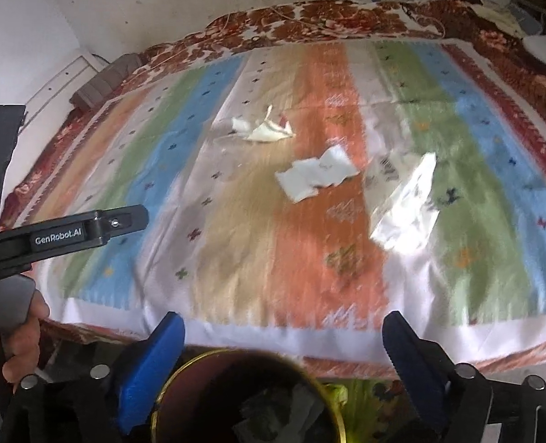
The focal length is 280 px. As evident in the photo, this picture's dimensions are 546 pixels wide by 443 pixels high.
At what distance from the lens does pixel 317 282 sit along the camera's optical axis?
28.5 cm

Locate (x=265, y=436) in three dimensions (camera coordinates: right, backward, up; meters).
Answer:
(-0.017, -0.385, -0.375)

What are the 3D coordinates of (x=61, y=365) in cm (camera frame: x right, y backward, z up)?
(-78.2, -70.5, -50.4)

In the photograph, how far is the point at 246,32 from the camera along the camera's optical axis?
37.17 inches

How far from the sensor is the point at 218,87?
67.6cm

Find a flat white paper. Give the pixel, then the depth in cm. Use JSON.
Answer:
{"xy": [315, 174], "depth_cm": 37.3}

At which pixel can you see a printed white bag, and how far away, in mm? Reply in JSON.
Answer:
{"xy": [407, 209], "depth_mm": 270}

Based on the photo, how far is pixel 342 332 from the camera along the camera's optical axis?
0.263 metres

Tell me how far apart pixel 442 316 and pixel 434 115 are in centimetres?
35.3

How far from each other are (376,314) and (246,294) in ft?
0.455

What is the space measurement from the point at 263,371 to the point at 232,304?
0.166m

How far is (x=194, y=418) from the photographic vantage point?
1.140 ft

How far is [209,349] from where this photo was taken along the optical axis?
32.6 cm

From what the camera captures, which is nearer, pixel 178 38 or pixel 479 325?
pixel 479 325

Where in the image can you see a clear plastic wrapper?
(263,129)

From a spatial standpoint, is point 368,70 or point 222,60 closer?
point 368,70

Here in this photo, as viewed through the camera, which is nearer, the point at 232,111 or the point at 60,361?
the point at 232,111

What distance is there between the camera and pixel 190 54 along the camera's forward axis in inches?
38.10

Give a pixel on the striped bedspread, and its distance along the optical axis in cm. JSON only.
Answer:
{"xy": [240, 250], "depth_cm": 33.0}

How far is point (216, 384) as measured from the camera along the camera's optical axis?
0.374m

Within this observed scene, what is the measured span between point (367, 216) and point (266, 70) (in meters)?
0.541
